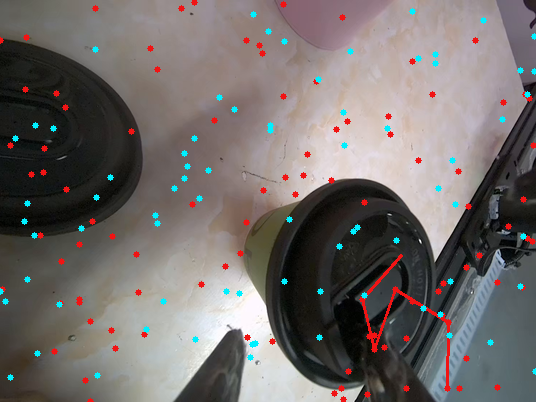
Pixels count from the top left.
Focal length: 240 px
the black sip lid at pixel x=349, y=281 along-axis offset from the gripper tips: 1.1 cm
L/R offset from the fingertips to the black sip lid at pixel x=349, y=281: right by 1.9 cm
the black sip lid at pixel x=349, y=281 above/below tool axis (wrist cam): up by 2.1 cm
